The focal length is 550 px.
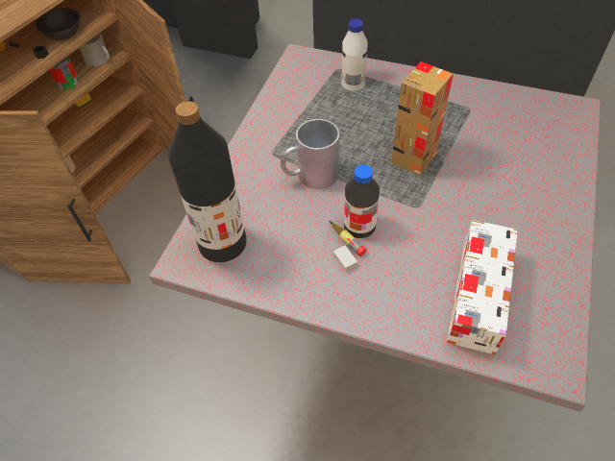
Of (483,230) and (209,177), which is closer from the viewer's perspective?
(209,177)

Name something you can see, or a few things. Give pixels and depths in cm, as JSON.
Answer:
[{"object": "bottle", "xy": [354, 57], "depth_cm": 116.5}]

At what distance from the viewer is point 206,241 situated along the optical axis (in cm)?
92.5

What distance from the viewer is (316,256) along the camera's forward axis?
3.190 feet

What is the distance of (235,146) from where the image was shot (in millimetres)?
1144

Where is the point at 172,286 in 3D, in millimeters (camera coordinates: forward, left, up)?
(962, 235, -98)

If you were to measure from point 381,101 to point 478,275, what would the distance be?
510 millimetres

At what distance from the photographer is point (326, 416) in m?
1.657

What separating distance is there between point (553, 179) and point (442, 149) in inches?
8.59

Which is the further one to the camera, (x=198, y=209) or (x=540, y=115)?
(x=540, y=115)

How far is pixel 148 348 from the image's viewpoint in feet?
5.938

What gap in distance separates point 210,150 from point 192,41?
7.157ft

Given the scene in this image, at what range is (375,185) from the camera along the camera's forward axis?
0.915 m

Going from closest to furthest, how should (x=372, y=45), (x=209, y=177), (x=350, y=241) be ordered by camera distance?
1. (x=209, y=177)
2. (x=350, y=241)
3. (x=372, y=45)

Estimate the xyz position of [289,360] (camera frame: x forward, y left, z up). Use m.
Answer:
(1.768, 0.057, -0.416)

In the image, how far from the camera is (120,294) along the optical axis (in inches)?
76.24

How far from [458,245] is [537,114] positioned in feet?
1.312

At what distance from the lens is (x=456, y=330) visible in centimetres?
82.9
